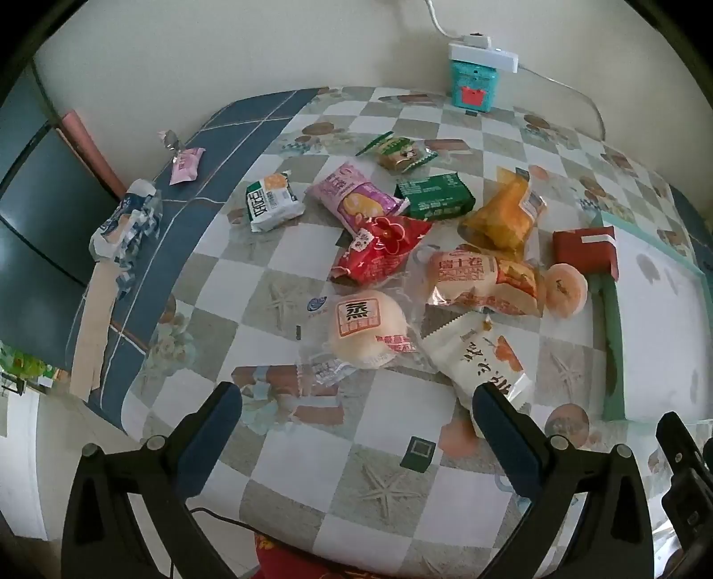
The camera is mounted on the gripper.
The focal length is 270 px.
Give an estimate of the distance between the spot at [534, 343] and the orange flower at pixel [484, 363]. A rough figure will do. Best guess: 0.06 meters.
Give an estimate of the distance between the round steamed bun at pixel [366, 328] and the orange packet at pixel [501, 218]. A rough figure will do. Best guess: 0.15 meters.
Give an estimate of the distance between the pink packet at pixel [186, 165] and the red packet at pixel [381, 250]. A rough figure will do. Best guess: 0.37 meters.
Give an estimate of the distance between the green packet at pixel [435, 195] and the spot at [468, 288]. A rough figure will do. Best guess: 0.11 meters.
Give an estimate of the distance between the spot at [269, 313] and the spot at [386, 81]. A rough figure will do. Best guess: 0.49 meters.
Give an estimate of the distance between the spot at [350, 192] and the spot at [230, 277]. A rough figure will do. Best guess: 0.15 meters.
